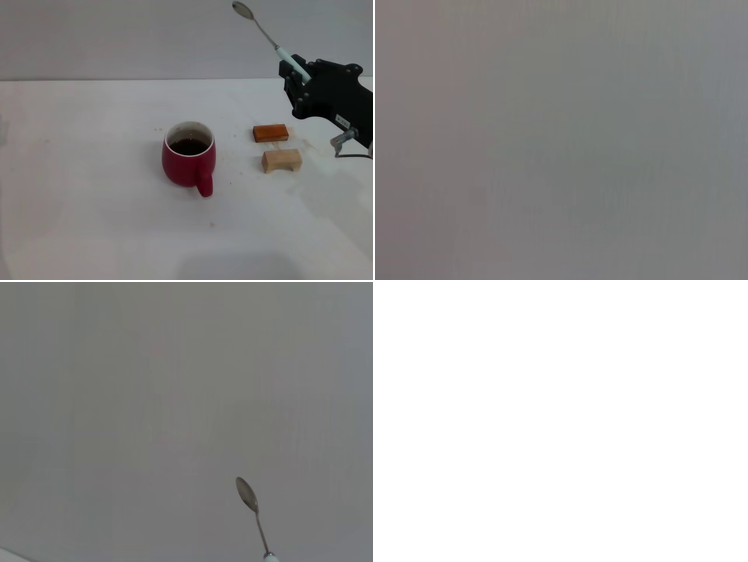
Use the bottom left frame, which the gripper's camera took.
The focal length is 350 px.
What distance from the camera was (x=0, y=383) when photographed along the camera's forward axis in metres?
0.62

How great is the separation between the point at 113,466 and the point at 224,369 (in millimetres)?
228

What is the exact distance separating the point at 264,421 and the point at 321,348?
10.1 centimetres

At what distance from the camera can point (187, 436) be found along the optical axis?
0.46 meters

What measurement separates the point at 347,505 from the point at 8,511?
58.4 centimetres

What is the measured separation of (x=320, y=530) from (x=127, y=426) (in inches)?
11.19

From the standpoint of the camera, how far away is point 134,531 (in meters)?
0.53

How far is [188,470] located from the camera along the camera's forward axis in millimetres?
468

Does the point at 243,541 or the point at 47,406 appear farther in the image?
the point at 47,406

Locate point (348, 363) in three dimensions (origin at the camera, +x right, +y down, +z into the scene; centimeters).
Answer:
(15.9, -5.9, 35.8)

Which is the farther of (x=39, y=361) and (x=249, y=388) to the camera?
(x=39, y=361)

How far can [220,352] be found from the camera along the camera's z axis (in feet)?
1.40

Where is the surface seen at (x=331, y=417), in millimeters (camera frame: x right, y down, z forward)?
(149, -6, 377)

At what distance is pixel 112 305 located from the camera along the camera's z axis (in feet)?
1.60

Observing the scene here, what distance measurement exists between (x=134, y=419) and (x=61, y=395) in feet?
0.47

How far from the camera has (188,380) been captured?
452 mm

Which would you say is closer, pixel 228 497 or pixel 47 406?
pixel 228 497

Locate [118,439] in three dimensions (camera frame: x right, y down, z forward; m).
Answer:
(-0.106, 0.024, 0.518)

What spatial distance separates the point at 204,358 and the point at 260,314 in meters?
0.09

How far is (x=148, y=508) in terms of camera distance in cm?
50.8

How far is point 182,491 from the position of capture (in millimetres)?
478
